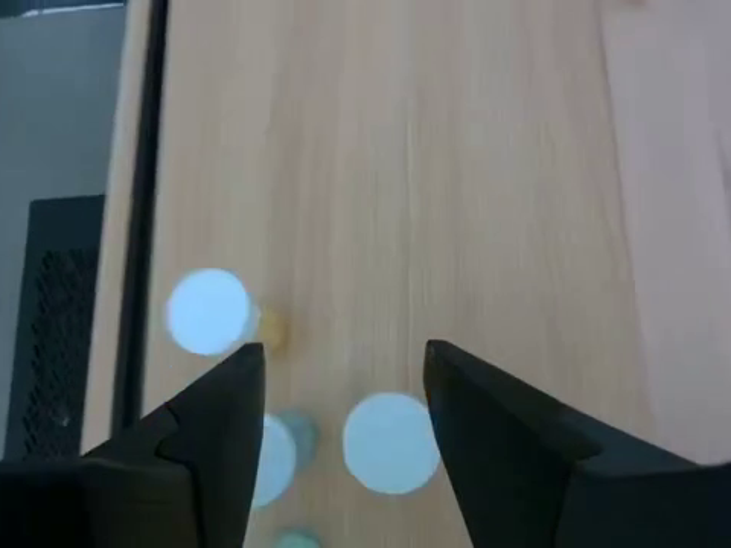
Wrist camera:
(1) If a caption for this image read 'the pale round cap located at (279,448) is on the left, the white cap located at (390,449) is on the right', would the caption contain an error?
Solution: No
(2) Does nudging the white cap located at (390,449) on its right side, as the camera sees it, move it farther or closer, relative to the pale round cap located at (279,448)?
Solution: Closer
